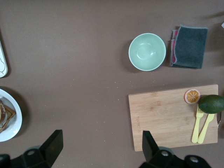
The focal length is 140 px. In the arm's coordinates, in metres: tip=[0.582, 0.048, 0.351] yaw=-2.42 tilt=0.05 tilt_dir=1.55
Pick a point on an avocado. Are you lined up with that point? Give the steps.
Avocado: pixel (211, 103)
Going straight down, the gripper lands at: (112, 86)
Gap right in the picture ≈ 0.330 m
Gap up in the picture ≈ -0.048 m
Picture right, in the arm's axes = (cos(yaw), sin(yaw)) = (cos(-2.42), sin(-2.42)) = (-0.751, -0.661)
Picture up, in the arm's axes = (-sin(yaw), cos(yaw)) = (0.661, -0.751)
Move = gap right · picture right + gap up · picture up = 0.330 · (-0.751, -0.661) + (-0.048) · (0.661, -0.751) = (-0.280, -0.182) m
New position = tip + move = (0.582, 0.048) + (-0.280, -0.182) = (0.302, -0.134) m
Length of the move = √((-0.280)² + (-0.182)²) = 0.334 m
Lined up (within 0.02 m)? 0.334 ≥ 0.02, so no
